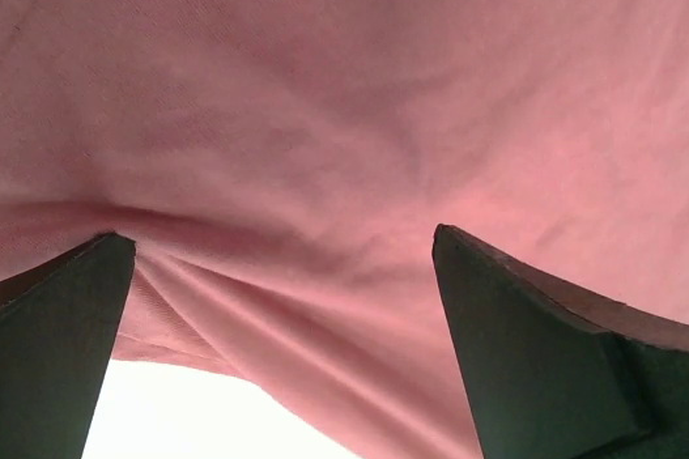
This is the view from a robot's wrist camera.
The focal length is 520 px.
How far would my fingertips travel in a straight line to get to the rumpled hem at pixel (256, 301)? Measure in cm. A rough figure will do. 4
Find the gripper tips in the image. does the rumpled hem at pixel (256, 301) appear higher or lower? lower
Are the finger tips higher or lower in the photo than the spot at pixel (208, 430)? higher
